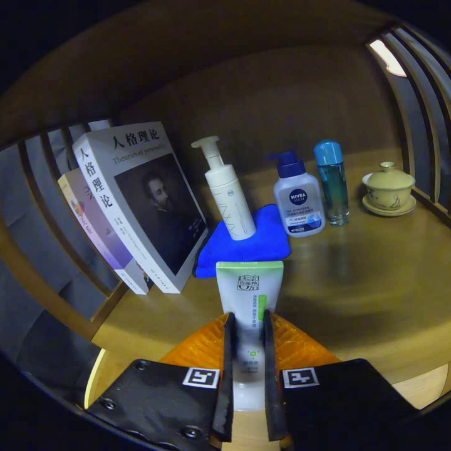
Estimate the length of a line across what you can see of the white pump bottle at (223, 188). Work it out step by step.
Physical span ≈ 4.3 cm
Edges: (211, 194), (239, 182)
Span in the image = √((239 - 211)² + (194 - 182)²) = 30 px
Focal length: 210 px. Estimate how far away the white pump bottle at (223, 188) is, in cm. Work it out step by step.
Distance from the camera = focal length × physical span / span in the image = 210 × 4.3 / 30 = 30.1 cm
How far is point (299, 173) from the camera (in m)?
0.241
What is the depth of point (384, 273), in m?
0.187
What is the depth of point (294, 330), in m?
0.108
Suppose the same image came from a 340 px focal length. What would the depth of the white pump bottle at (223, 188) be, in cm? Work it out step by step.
Distance from the camera = focal length × physical span / span in the image = 340 × 4.3 / 30 = 48.7 cm
